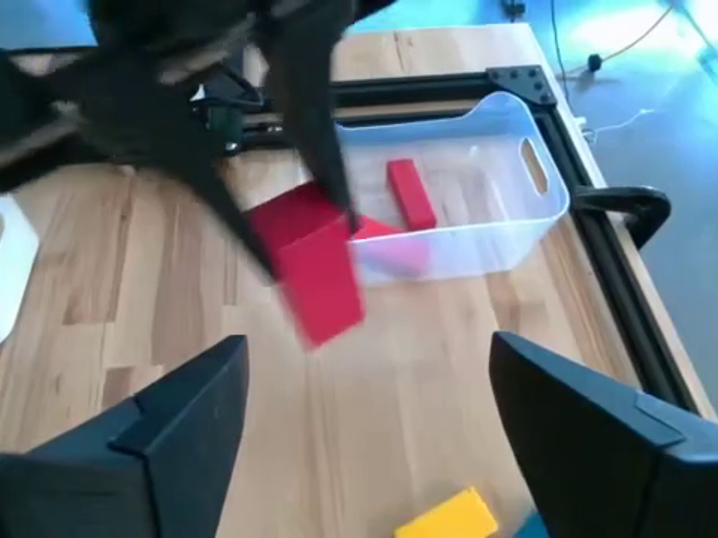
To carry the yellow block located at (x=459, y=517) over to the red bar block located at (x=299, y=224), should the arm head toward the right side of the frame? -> No.
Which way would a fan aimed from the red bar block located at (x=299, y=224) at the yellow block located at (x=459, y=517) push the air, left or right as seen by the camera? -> Right.
